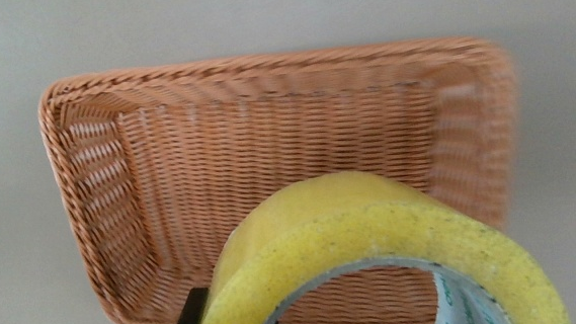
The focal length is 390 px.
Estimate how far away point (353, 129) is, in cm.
33.1
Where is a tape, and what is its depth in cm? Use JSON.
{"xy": [385, 220], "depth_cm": 10.5}
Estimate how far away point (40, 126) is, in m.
0.304
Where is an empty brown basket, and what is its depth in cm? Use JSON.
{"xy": [231, 148], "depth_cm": 35.2}
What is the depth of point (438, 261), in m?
0.105
